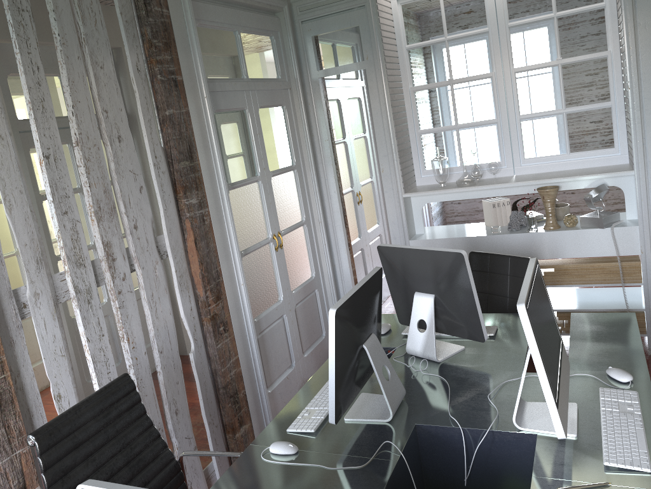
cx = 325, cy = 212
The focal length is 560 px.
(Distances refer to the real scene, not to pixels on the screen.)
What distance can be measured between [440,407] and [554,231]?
6.86ft

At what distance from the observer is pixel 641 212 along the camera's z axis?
137 inches

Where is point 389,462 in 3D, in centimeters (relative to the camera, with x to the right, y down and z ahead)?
(20, 78, 177)

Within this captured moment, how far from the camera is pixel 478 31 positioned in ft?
13.0

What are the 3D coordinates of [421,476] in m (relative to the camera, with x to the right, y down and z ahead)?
(0.33, 0.92, 1.97)

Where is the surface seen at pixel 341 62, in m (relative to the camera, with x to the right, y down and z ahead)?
(0.11, -1.10, 4.12)

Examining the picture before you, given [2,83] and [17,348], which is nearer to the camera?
[17,348]

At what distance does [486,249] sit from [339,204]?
1138mm

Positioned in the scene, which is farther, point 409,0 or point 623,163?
point 409,0

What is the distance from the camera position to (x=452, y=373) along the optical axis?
2.28 meters

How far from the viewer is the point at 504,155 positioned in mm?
4083

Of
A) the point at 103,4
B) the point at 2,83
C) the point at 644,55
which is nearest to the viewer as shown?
the point at 644,55

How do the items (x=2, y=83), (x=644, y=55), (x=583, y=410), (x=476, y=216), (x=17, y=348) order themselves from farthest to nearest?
(x=476, y=216)
(x=2, y=83)
(x=644, y=55)
(x=17, y=348)
(x=583, y=410)

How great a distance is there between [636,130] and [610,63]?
56cm

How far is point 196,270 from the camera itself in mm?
2955

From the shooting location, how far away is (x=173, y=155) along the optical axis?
2854 mm

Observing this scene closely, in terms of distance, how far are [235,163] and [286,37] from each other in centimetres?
117

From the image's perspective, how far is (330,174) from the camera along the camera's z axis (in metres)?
4.29

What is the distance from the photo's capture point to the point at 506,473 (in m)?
1.86

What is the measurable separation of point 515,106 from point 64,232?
3.05 m

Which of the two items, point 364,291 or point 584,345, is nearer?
point 364,291

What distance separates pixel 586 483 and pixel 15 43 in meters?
2.42

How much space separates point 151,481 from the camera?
201 centimetres
